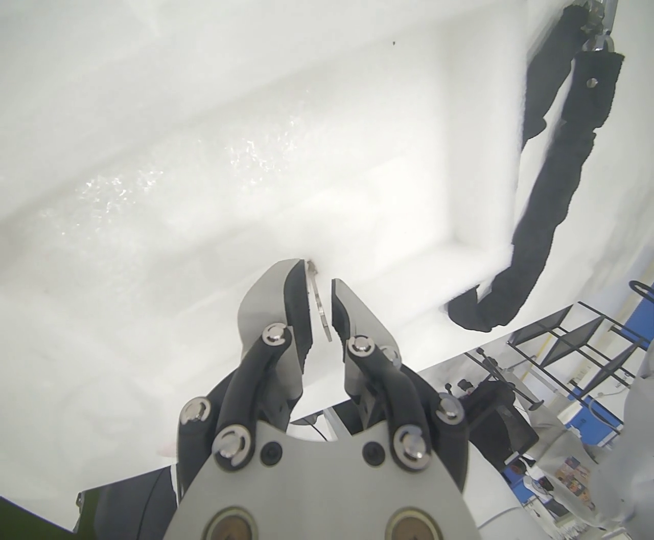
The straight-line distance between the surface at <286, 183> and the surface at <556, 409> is 356 cm.
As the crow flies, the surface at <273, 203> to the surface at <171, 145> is 5 cm.
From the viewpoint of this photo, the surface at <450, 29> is 11 cm away.
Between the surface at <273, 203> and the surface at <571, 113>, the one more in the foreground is the surface at <273, 203>.
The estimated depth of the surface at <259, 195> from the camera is 12 cm.
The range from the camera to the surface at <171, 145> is 9 cm.
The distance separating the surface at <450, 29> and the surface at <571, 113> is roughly 14 cm.
